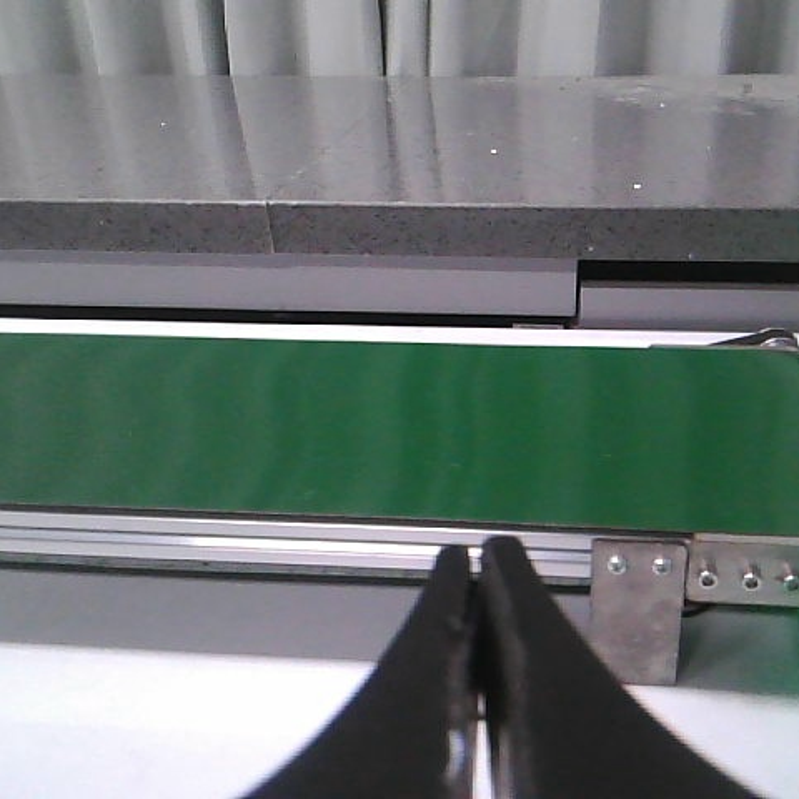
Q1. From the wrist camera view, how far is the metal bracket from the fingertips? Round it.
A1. 0.19 m

